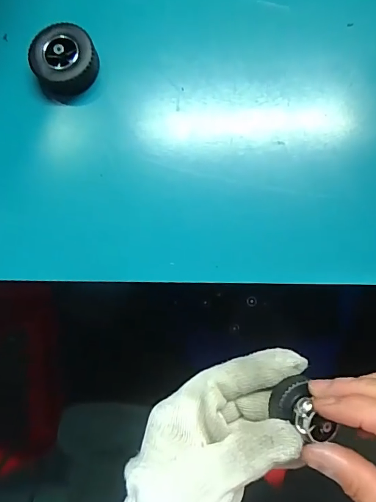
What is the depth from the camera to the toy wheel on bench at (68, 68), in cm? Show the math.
Edges: (47, 26), (81, 94)
Actual size parallel to the image plane ≈ 4.6 cm
Apparent size = √((81 - 47)² + (94 - 26)²) = 76 px
Focal length ≈ 400 px
Depth = focal length × actual size / apparent size = 400 × 4.6 / 76 = 24.2 cm
